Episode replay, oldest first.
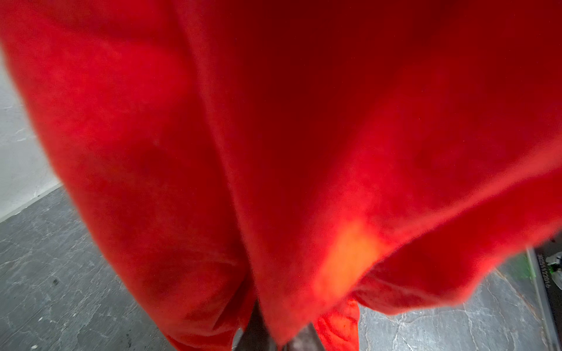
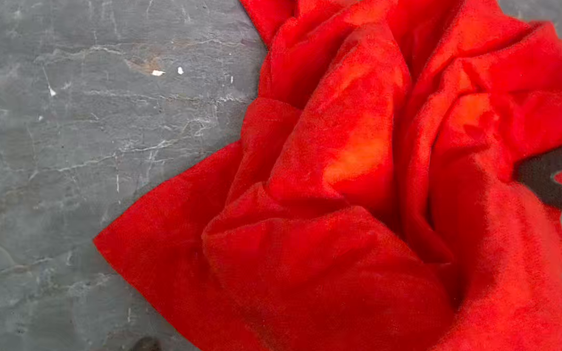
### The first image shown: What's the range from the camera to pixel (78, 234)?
0.302 metres

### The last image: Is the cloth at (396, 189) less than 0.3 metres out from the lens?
yes

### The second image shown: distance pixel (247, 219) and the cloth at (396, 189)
0.064 metres

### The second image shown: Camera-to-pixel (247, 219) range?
0.138 metres

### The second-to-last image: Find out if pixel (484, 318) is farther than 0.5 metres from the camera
no

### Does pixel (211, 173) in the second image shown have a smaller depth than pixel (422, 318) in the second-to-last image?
yes

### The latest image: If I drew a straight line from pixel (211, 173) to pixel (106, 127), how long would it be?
0.066 metres

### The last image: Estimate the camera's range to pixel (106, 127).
0.195 metres

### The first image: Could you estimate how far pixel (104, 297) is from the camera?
0.246 metres

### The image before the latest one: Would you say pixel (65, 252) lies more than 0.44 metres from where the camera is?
no

